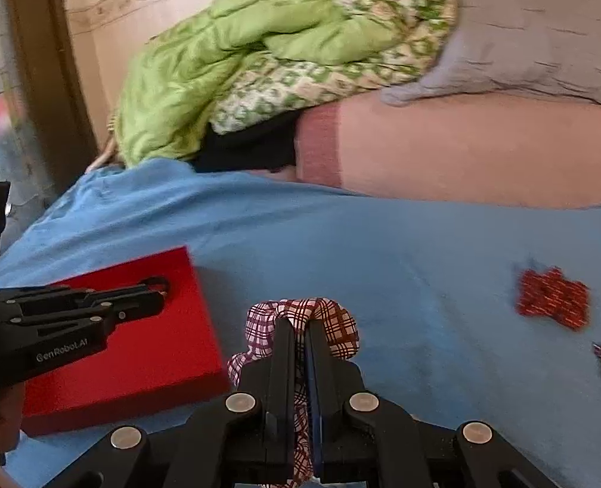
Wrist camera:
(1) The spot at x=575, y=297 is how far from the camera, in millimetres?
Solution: The spot at x=575, y=297 sits about 320 millimetres away.
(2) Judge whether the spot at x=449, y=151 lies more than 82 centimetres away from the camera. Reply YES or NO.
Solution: NO
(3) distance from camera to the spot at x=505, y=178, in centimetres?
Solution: Roughly 57.2 centimetres.
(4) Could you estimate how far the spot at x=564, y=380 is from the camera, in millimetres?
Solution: It's 270 millimetres away.
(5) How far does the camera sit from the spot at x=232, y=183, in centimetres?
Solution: It's 68.4 centimetres away.
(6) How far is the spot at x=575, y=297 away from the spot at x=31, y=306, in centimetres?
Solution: approx 50.7 centimetres
